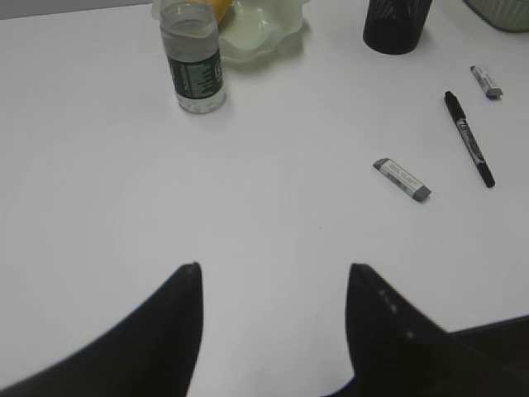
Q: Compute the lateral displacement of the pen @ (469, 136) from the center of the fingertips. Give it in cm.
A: right 22.6 cm
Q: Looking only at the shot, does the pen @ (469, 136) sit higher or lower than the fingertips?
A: higher
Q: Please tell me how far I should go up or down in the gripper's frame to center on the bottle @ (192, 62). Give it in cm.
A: up 3.8 cm
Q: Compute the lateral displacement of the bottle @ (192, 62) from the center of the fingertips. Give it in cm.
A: left 8.2 cm
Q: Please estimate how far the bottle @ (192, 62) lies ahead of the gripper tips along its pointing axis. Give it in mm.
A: about 349 mm
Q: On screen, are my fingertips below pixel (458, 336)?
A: no
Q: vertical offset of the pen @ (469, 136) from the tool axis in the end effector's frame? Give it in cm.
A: down 4.3 cm
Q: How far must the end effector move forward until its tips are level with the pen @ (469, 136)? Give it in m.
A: about 0.349 m
